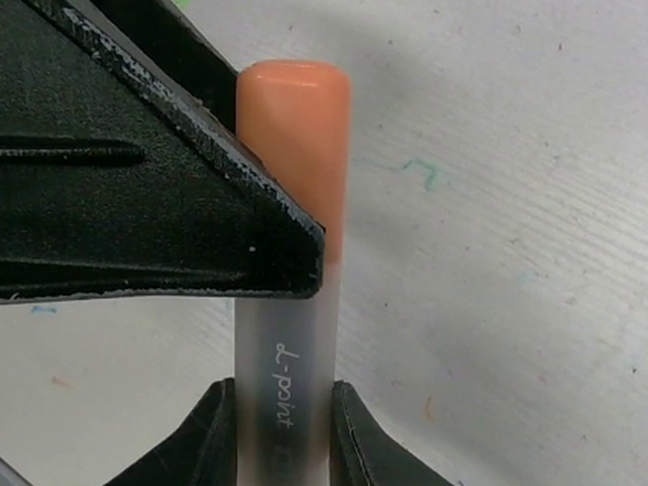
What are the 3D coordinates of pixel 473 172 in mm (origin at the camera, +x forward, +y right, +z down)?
(238, 58, -27)

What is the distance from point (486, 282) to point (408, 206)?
43mm

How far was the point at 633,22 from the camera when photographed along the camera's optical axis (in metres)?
0.226

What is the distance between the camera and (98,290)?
9.7 centimetres

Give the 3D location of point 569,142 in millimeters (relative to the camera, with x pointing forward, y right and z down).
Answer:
(229, 90, -37)

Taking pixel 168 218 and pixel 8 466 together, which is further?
pixel 8 466

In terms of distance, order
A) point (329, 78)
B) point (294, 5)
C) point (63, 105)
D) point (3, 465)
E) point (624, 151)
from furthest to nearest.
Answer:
point (3, 465) > point (294, 5) > point (624, 151) > point (329, 78) > point (63, 105)

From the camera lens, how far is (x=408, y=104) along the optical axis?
0.247 metres

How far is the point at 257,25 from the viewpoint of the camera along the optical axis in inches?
10.60

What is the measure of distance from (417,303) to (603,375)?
0.072m

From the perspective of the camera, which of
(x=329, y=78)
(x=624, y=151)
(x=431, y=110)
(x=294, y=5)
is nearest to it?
(x=329, y=78)

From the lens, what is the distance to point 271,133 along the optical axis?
0.122 meters

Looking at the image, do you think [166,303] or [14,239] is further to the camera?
[166,303]

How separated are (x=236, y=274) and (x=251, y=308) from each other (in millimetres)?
30

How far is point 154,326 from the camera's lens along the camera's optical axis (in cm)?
27.3

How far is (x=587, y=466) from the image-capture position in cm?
21.7

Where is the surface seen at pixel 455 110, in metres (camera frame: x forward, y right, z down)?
(0.242, 0.051, -0.051)

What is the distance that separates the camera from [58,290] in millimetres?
95

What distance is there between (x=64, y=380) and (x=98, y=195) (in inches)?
8.84

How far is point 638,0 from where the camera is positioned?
226 millimetres

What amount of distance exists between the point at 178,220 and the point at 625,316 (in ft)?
0.596

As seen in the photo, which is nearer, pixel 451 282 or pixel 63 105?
pixel 63 105

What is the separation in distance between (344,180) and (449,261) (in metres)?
0.119
